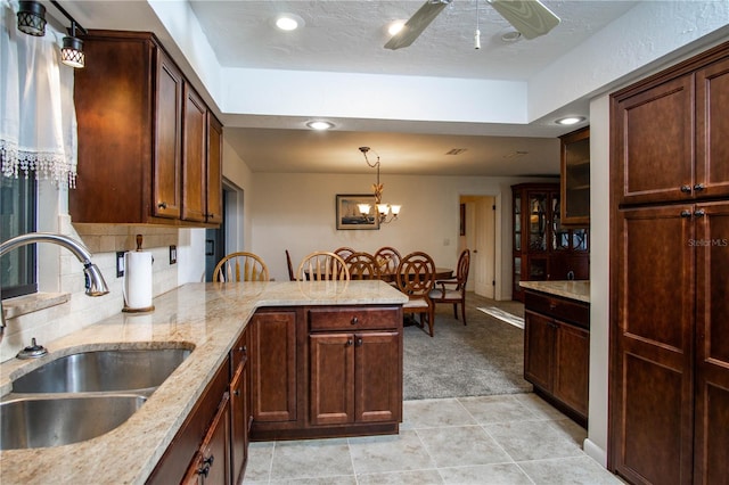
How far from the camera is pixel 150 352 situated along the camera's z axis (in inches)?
56.8

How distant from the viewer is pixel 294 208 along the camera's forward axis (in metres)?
6.79

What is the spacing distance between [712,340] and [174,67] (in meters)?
2.56

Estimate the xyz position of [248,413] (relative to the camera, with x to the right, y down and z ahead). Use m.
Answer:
(-0.61, 0.91, 2.13)

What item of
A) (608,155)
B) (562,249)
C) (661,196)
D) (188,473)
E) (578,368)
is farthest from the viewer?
(562,249)

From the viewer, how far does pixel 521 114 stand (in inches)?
109

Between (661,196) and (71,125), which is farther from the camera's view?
(661,196)

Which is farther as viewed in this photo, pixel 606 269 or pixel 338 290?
pixel 338 290

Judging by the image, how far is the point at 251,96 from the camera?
2.58 meters

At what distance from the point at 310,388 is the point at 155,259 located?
1.21 metres

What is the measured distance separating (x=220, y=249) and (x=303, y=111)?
11.2ft

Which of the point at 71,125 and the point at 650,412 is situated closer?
the point at 71,125

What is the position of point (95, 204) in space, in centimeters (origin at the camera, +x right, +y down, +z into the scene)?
(-107, -15, 159)

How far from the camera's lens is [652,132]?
1.83 metres

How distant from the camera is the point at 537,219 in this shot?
22.5ft

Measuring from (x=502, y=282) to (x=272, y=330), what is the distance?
5.84 meters

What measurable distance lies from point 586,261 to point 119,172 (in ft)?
23.4

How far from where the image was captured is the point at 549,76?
2525 millimetres

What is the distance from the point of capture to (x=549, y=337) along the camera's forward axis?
2781 mm

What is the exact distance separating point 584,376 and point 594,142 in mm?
1393

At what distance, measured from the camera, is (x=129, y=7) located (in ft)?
4.58

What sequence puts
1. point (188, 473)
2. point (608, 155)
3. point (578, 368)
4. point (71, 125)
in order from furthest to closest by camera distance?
point (578, 368) → point (608, 155) → point (71, 125) → point (188, 473)

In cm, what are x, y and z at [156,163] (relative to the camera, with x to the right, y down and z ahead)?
(-85, -33, 165)
